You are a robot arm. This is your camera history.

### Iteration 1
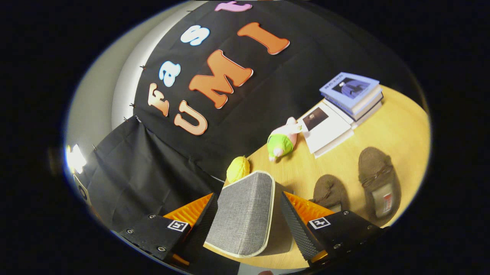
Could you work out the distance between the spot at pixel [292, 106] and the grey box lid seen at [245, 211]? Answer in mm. 667 mm
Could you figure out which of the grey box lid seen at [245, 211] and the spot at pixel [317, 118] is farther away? The spot at pixel [317, 118]
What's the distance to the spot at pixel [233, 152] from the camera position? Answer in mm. 1012 mm

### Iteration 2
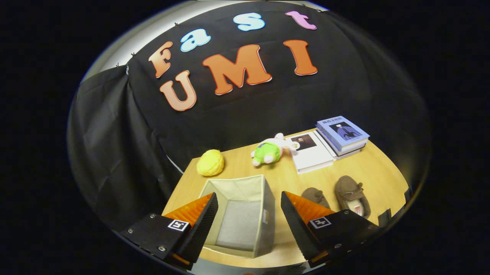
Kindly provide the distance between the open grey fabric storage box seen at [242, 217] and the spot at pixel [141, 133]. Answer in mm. 1011 mm
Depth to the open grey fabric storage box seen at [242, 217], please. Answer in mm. 348 mm
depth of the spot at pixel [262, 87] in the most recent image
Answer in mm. 664 mm
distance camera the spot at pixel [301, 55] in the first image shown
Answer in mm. 466 mm
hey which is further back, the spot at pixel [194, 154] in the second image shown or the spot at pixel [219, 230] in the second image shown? The spot at pixel [194, 154] in the second image shown
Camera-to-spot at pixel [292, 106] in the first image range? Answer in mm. 678 mm
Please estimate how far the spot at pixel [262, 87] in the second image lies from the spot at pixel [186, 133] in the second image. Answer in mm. 666 mm
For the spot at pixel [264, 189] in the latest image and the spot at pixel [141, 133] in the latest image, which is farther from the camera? The spot at pixel [141, 133] in the latest image
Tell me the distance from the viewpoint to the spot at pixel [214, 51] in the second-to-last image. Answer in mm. 527 mm
